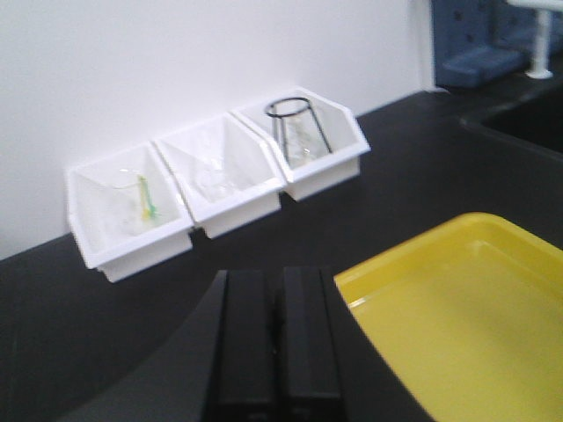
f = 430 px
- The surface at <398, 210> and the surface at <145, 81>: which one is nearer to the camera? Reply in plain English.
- The surface at <398, 210> is closer.
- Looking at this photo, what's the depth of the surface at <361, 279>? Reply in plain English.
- Its depth is about 0.519 metres.
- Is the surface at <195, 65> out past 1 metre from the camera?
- No
